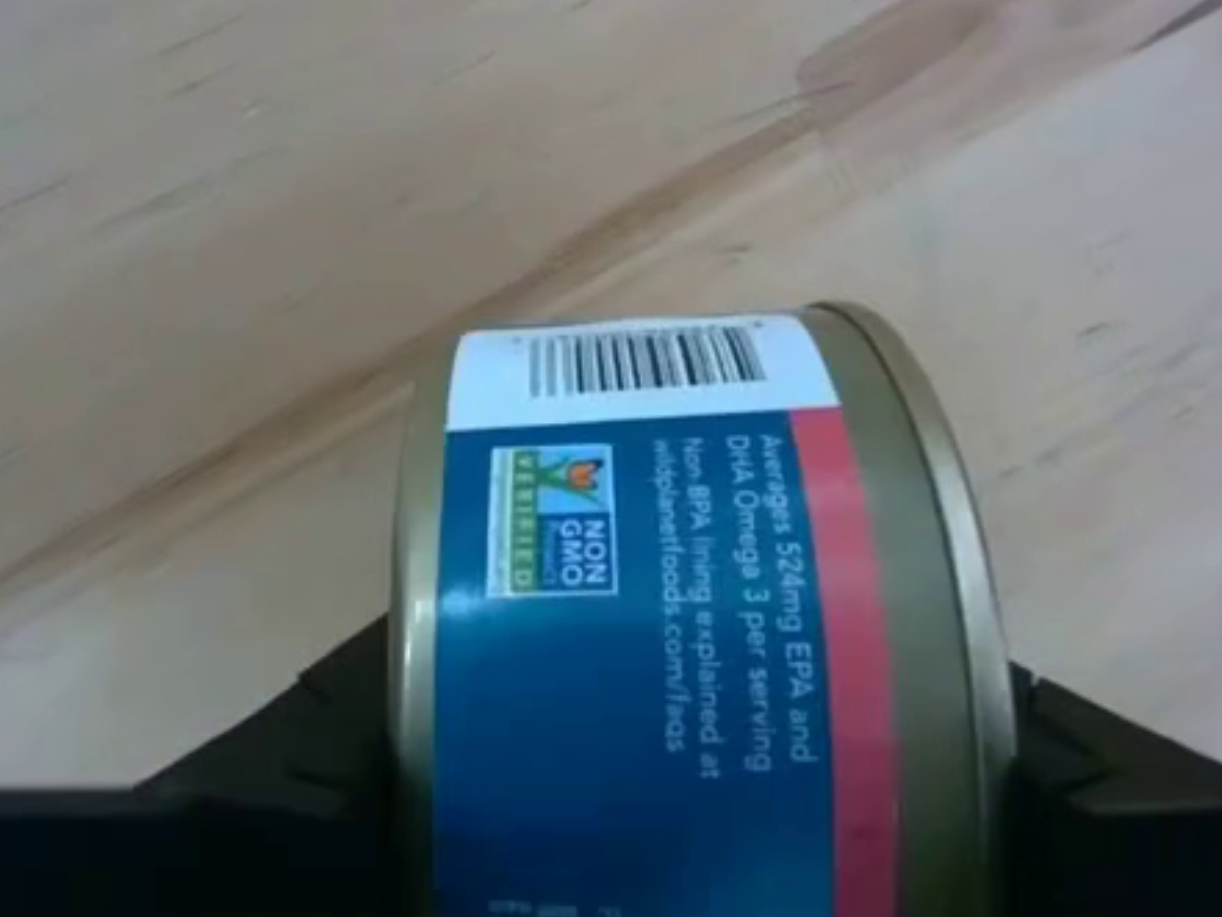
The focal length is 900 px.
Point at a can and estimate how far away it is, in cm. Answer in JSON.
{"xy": [760, 793], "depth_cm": 6.1}
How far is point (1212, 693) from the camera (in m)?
0.161
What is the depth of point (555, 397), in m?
0.077
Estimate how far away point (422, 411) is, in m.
0.077
